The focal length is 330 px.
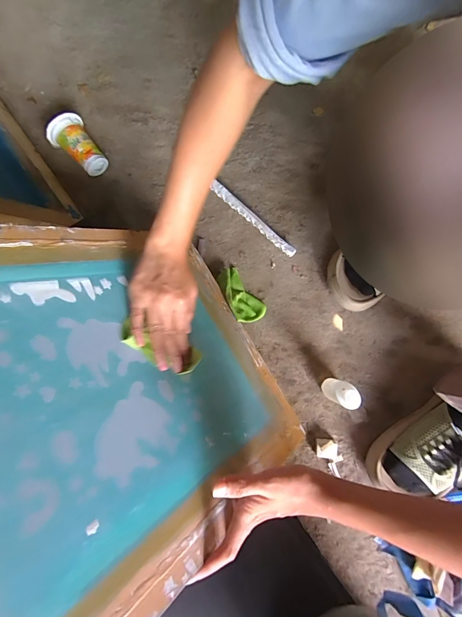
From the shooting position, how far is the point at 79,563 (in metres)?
0.248

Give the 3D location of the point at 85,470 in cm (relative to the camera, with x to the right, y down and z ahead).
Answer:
(-11.9, 13.3, 28.1)

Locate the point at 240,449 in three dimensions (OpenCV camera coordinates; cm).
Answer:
(1.1, 16.4, 39.4)

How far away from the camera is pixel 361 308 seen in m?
0.532

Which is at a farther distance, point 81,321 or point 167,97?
point 167,97

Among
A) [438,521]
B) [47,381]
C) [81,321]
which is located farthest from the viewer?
[81,321]

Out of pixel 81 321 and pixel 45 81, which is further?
pixel 45 81

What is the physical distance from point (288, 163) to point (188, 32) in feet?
1.235

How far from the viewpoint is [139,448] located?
0.321 m

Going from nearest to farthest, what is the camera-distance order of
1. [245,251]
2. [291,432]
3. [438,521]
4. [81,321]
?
[438,521] → [81,321] → [291,432] → [245,251]

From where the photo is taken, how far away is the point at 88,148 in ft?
1.898

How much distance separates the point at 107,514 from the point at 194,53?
795 mm

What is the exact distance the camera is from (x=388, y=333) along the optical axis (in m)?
0.542

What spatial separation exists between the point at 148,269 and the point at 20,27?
2.384 feet

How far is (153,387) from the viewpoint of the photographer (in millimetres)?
370

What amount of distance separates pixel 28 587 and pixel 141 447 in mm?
119

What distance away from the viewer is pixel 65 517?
256 millimetres

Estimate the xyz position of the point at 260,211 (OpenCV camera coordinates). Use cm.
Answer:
(5.4, -17.7, 59.2)

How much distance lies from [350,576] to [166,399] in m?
0.383

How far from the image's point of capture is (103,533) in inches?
10.50

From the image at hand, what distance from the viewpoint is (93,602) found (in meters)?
0.242

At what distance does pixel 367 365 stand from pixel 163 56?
0.728 meters

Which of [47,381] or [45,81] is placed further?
[45,81]
